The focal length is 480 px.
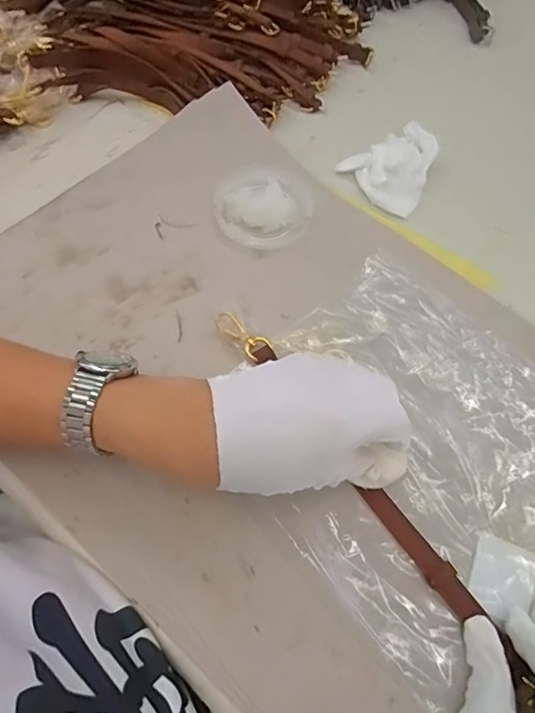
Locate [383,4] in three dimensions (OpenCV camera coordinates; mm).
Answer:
(167, -506, 686)

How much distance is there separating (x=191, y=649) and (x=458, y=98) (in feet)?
2.149

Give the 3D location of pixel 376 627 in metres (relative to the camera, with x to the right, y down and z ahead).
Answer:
(0.071, 0.178, 0.313)

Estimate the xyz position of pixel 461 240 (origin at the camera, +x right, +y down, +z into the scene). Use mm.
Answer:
(195, -117, 481)

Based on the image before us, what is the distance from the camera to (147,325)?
16.90 inches

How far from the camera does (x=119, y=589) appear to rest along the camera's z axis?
316mm

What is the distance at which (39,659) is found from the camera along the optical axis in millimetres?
238

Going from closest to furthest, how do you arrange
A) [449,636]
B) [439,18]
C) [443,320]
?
[449,636] < [443,320] < [439,18]

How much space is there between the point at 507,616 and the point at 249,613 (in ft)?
0.554

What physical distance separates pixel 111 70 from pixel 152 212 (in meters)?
0.243

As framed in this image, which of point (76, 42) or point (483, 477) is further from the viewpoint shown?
point (76, 42)

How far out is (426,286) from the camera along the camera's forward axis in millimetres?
442

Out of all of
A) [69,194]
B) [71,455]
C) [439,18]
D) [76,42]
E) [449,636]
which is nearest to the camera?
[449,636]

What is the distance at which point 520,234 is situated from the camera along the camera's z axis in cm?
48.8

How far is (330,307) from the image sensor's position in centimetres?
43.4

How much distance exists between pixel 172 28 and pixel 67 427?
0.551 metres

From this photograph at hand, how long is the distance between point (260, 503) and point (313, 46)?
0.555 m

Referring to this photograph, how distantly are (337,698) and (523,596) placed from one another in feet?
0.461

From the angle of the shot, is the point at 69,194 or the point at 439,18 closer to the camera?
the point at 69,194

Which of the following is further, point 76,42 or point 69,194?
point 76,42

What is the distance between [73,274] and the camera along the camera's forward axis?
17.74 inches

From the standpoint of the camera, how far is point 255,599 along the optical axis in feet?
1.042

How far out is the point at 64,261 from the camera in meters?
0.455
